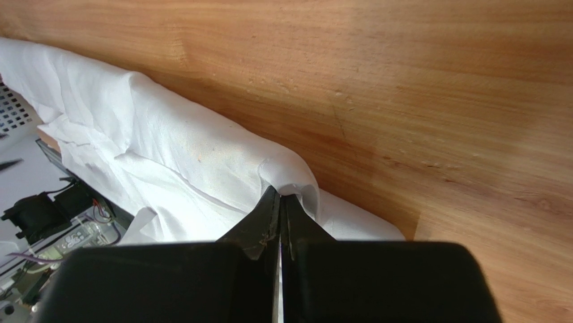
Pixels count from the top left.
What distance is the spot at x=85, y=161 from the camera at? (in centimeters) 48.8 cm.
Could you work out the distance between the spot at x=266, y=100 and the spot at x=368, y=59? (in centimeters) 6.6 cm.
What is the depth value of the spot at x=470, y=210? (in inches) 4.9 in.
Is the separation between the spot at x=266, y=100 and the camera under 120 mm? No.
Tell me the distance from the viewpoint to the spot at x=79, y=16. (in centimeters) 24.9 cm.
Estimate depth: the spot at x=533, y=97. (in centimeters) 9.1 cm.
